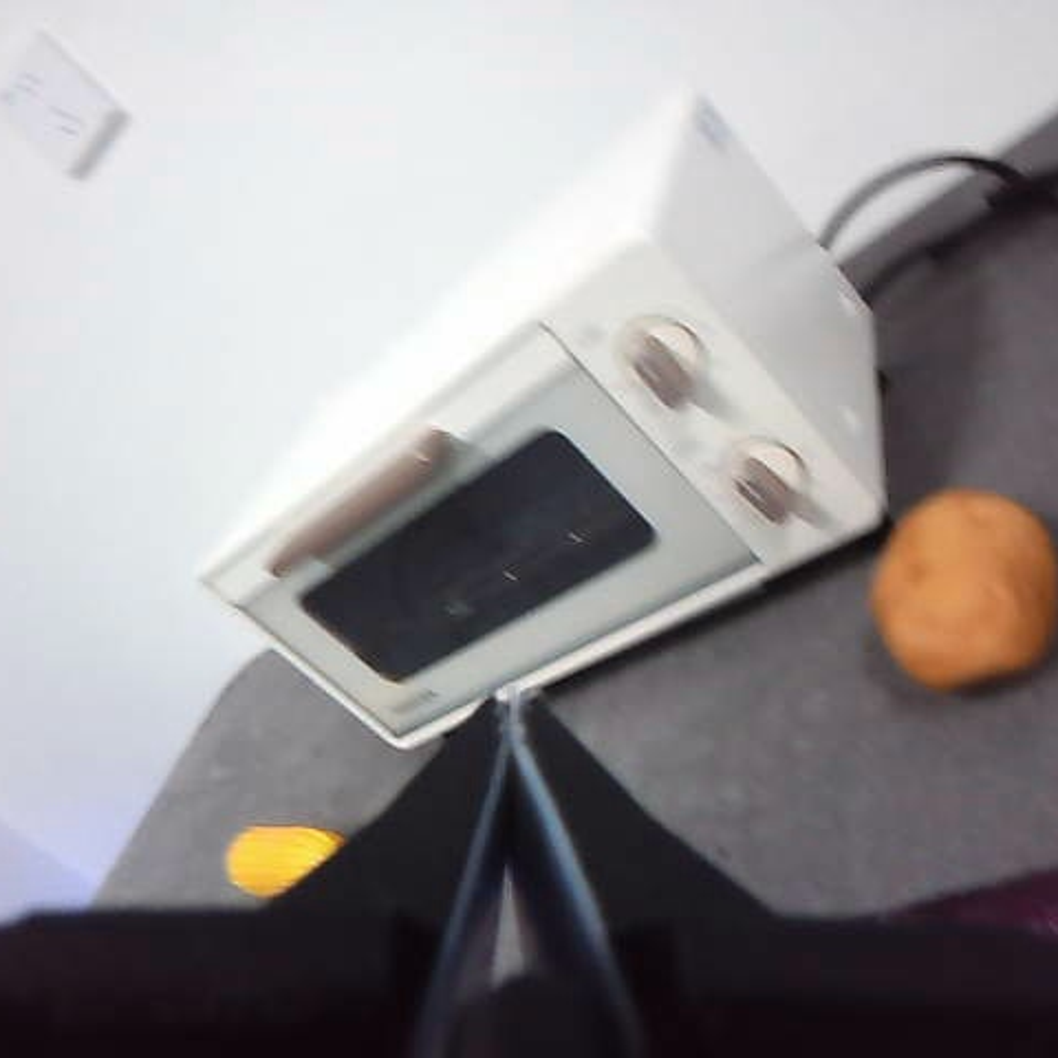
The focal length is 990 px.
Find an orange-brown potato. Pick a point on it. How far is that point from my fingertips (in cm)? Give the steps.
Where the fingertips would meet: at (519, 717), depth ~ 13.4 cm
Orange-brown potato: at (966, 594), depth ~ 36.5 cm
Forward = object depth - fingertip depth = 36.5 - 13.4 = 23.1 cm
Right of the fingertips ~ 16.3 cm
Down from the fingertips ~ -0.1 cm
Straight-line distance = sqrt(forward**2 + right**2 + down**2) = sqrt(23.1**2 + 16.3**2 + (-0.1)**2) = 28.3 cm
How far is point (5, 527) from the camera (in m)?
1.158
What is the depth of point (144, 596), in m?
1.183
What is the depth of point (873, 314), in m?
0.684
